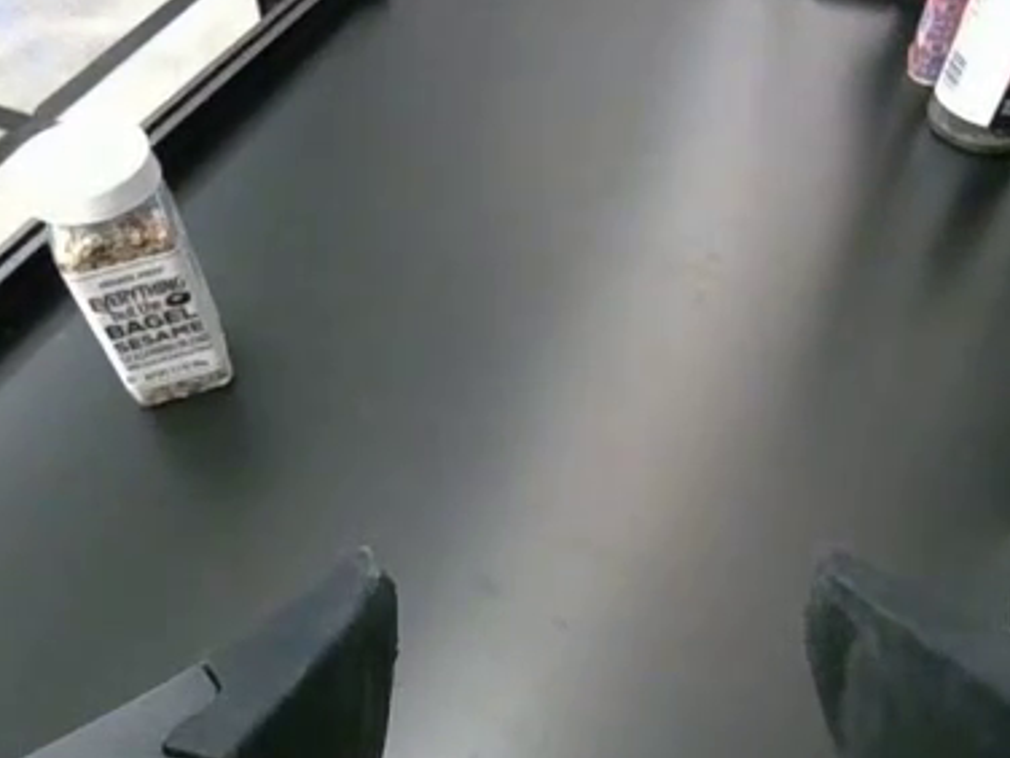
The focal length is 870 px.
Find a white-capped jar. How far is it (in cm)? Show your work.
Position in the image: (89, 165)
Edges: (68, 121), (182, 397)
Size in pixels = √((182 − 68)² + (397 − 121)²) = 299 px
True size ≈ 11.2 cm
Distance from the camera = focal length × true size / size in pixels = 870 × 11.2 / 299 = 32.6 cm
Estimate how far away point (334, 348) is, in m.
0.39
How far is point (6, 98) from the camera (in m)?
2.12
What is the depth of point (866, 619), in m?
0.09
